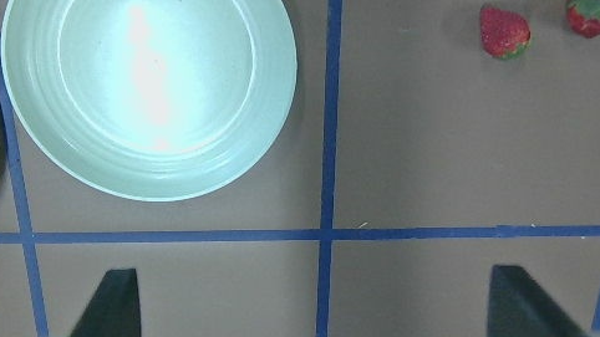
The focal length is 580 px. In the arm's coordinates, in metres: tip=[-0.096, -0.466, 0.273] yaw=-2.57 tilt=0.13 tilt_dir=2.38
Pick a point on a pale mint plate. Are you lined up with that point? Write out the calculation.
Pale mint plate: pixel (150, 59)
Where the gripper would land: (284, 71)
Offset right in the image: about -0.094 m
Offset up in the image: about 0.008 m
Image right, in the arm's axes = (cos(yaw), sin(yaw)) = (cos(-2.57), sin(-2.57)) = (-0.841, -0.541)
Image up, in the arm's axes = (-sin(yaw), cos(yaw)) = (0.541, -0.841)
Move = offset right * image right + offset up * image up = -0.094 * (-0.841, -0.541) + 0.008 * (0.541, -0.841) = (0.083, 0.044) m
New position = tip + move = (-0.096, -0.466) + (0.083, 0.044) = (-0.013, -0.422) m
Length of the move = sqrt(0.083^2 + 0.044^2) = 0.094 m
Lined up (within 0.02 m)? 0.094 >= 0.02, so no
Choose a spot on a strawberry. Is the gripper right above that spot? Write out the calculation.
Strawberry: pixel (503, 27)
Where the gripper would land: (284, 71)
Offset right in the image: about 0.146 m
Offset up in the image: about 0.029 m
Image right, in the arm's axes = (cos(yaw), sin(yaw)) = (cos(-2.57), sin(-2.57)) = (-0.841, -0.541)
Image up, in the arm's axes = (-sin(yaw), cos(yaw)) = (0.541, -0.841)
Move = offset right * image right + offset up * image up = 0.146 * (-0.841, -0.541) + 0.029 * (0.541, -0.841) = (-0.107, -0.103) m
New position = tip + move = (-0.096, -0.466) + (-0.107, -0.103) = (-0.203, -0.569) m
Length of the move = sqrt((-0.107)^2 + (-0.103)^2) = 0.149 m
Lined up (within 0.02 m)? 0.149 >= 0.02, so no
